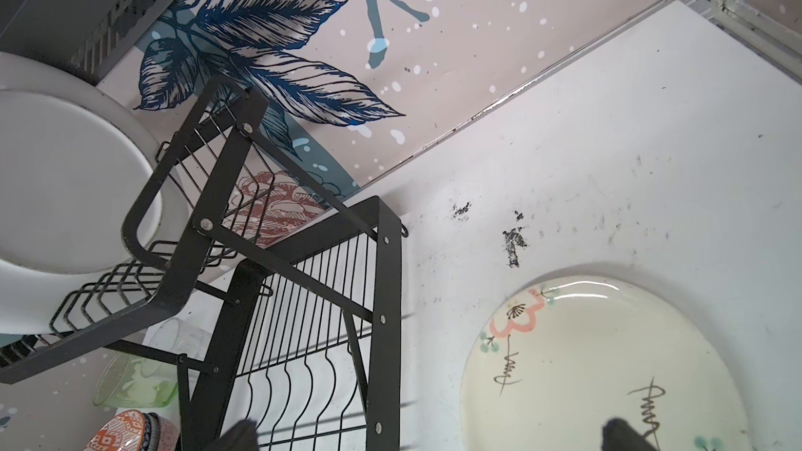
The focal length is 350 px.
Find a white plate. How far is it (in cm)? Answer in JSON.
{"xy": [584, 353], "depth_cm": 29.1}
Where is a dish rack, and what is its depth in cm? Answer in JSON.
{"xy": [300, 366], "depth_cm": 44.6}
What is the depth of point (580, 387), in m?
0.282
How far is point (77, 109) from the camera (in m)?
0.291
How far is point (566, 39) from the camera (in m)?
0.489
